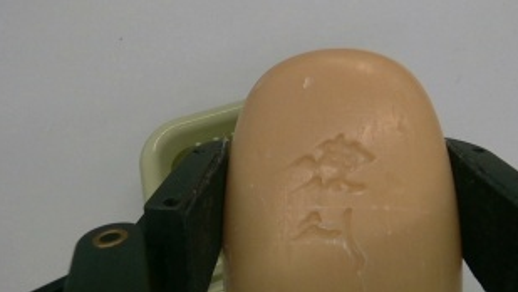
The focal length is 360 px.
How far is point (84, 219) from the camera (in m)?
0.175
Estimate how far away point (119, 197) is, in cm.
18.1
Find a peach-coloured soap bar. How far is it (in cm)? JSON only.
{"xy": [342, 240], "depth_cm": 6.8}
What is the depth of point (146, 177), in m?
0.152
